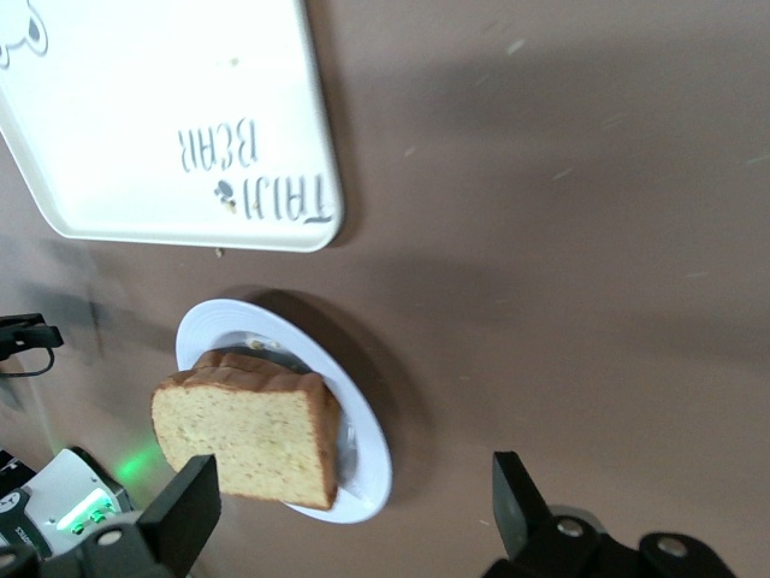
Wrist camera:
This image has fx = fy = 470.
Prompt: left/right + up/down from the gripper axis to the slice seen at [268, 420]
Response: 0.073 m left, then 0.053 m down

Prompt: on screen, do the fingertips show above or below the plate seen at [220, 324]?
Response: Below

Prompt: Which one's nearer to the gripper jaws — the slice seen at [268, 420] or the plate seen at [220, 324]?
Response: The slice

